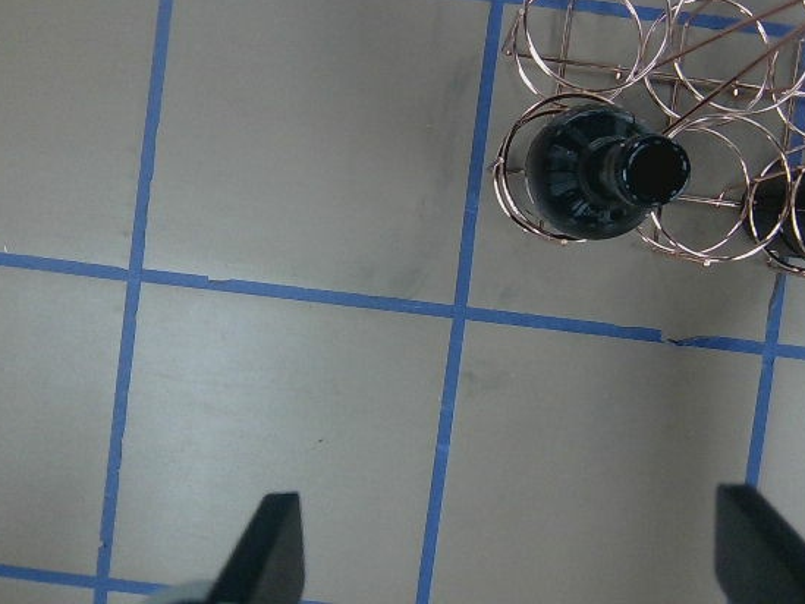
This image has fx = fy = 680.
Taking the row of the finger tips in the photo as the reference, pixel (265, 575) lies below it.
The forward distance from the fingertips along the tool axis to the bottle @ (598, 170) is 16 centimeters.
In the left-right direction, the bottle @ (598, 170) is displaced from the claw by 5 centimeters right.
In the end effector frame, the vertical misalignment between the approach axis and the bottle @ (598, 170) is 8 centimeters up.
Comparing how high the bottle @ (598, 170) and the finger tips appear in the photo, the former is higher.
